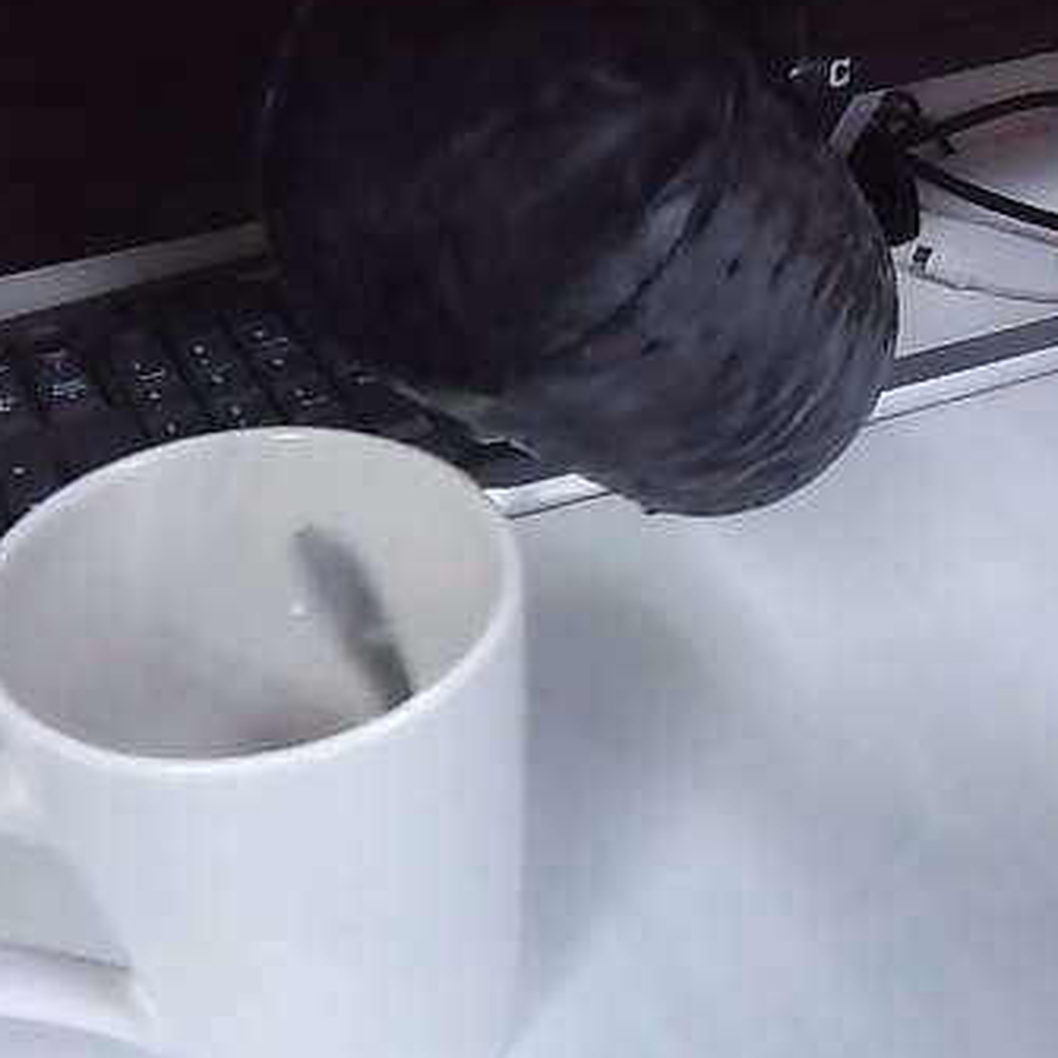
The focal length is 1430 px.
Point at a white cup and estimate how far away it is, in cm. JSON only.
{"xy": [292, 847], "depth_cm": 21.1}
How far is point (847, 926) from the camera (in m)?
0.327
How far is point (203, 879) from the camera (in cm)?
21.5
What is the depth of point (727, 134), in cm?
18.7
